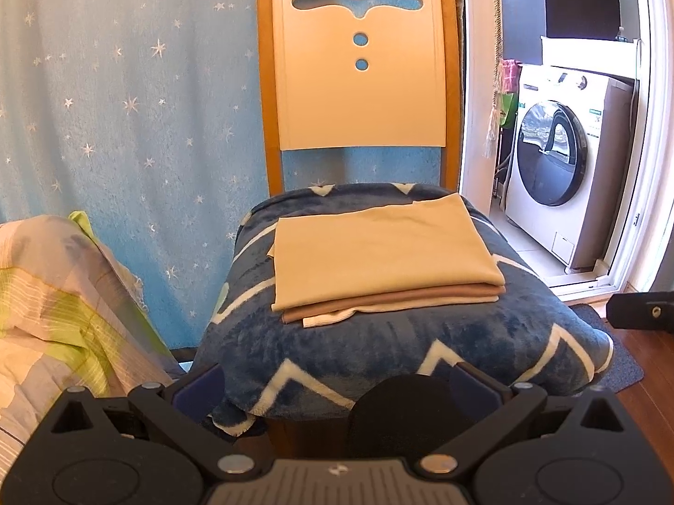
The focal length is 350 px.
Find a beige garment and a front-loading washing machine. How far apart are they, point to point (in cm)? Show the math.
Beige garment: at (425, 243), depth ≈ 44.1 cm
Front-loading washing machine: at (572, 132), depth ≈ 108.8 cm
Gap across the image ≈ 102.6 cm
Depth gap = 108.8 - 44.1 = 64.7 cm
Straight-line distance = √(gap across the image² + depth gap²) = √(102.6² + 64.7²) = 121.3 cm
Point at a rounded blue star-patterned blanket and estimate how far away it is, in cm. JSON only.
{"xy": [283, 371], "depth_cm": 34.7}
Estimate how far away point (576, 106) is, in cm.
104.2
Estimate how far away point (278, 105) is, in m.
0.605
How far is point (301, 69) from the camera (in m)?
0.573
